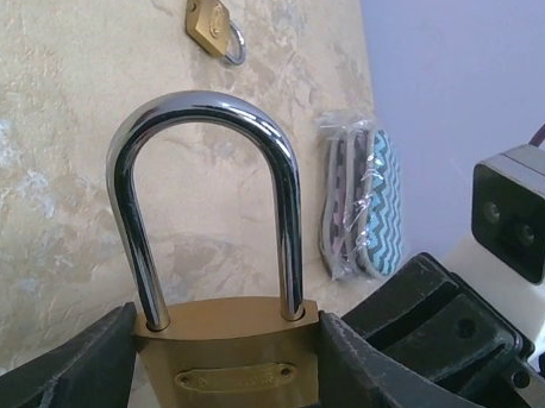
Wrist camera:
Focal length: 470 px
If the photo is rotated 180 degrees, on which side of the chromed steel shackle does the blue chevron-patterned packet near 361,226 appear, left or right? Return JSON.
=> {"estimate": "left"}
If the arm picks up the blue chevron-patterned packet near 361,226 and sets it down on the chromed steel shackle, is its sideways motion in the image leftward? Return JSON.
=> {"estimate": "yes"}
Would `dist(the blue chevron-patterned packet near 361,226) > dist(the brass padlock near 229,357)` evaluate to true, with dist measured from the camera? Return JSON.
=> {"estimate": "yes"}
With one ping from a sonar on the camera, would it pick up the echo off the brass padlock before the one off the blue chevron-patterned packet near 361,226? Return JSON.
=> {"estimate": "yes"}
